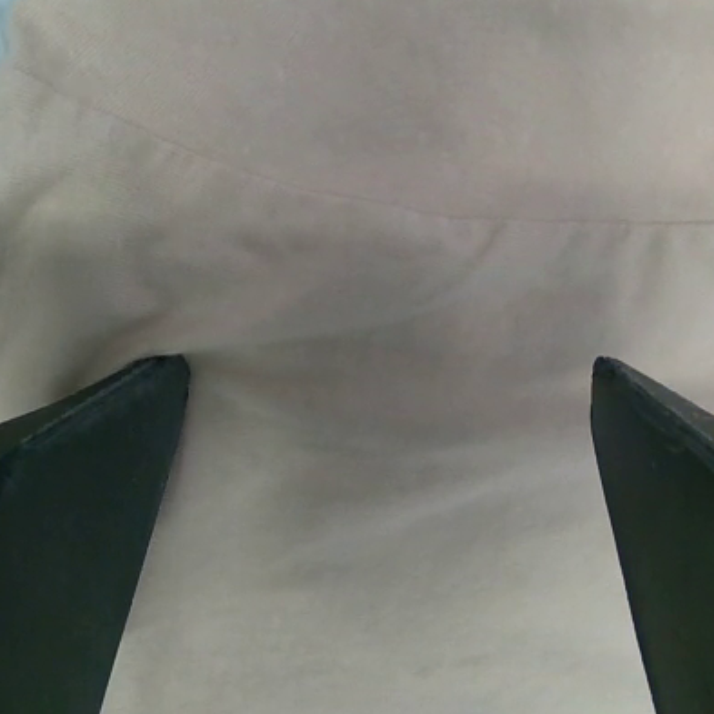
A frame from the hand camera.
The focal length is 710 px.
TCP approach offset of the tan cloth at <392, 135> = 1.7 in
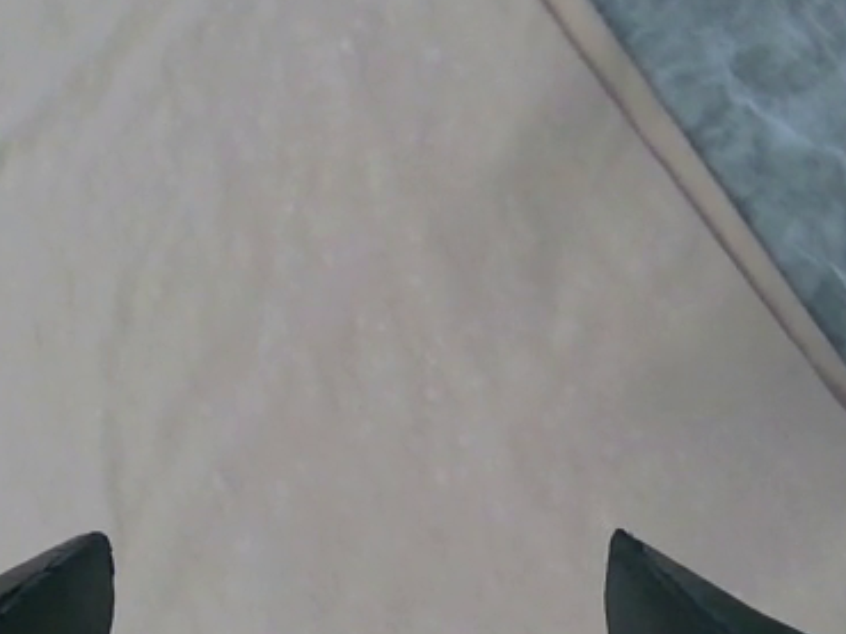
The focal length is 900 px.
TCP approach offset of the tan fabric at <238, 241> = 6.3 in
